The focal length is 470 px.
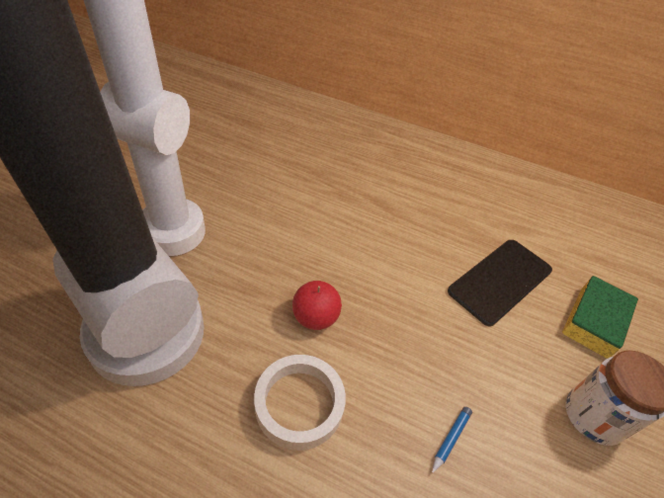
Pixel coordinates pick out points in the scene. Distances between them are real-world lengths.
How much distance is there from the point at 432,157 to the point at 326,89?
10.36 inches

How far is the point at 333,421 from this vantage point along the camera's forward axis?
0.489 metres

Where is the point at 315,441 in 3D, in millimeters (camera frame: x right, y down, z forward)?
(-17, 197, 478)

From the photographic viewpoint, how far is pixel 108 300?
41.9 cm

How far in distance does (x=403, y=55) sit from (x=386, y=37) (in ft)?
0.141

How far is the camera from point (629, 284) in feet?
2.240

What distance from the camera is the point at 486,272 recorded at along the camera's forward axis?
2.174 ft

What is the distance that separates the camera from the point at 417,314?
2.018 feet

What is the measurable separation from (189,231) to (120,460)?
28.8cm

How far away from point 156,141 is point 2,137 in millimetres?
209

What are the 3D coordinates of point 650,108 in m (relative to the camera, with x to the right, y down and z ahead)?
(0.482, -0.213, 0.715)

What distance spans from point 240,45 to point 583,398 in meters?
0.857

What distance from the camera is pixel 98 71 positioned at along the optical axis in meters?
0.930

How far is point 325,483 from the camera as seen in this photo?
0.471 meters

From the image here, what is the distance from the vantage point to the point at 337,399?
1.655ft

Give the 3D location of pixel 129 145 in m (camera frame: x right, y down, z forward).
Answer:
(-0.231, -0.118, 0.527)

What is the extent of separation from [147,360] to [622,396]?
487 mm

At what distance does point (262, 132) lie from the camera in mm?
843
